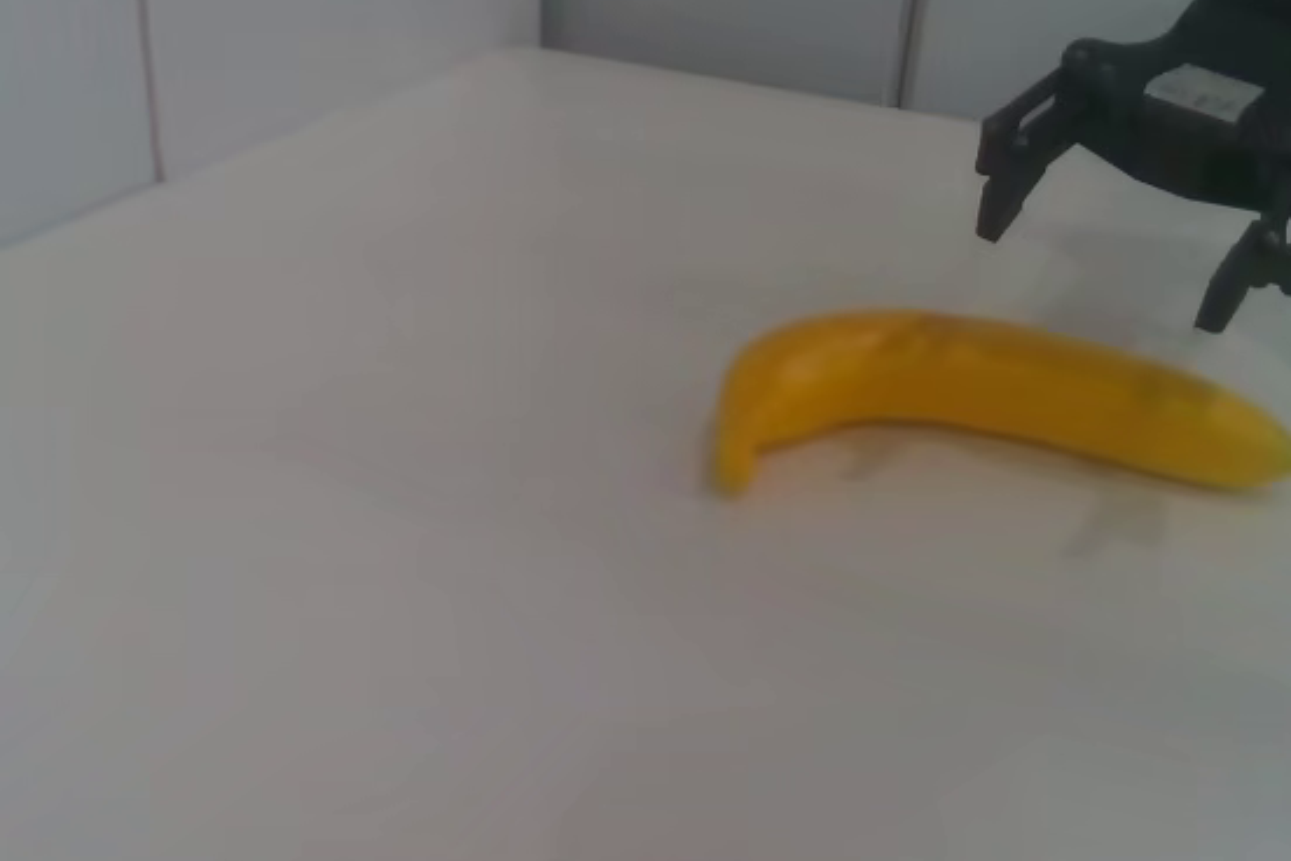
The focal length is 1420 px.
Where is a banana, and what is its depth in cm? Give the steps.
Position in the image: (1009, 394)
Endpoints: (716, 401), (1245, 399)
Size in the image = sqrt((1245 - 716)^2 + (401 - 399)^2) = 529 px
True size: about 16.9 cm
Distance from the camera = focal length * true size / size in the image = 1420 * 16.9 / 529 = 45.4 cm
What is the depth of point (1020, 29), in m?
0.838
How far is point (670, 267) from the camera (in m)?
0.598
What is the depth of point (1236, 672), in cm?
37.2
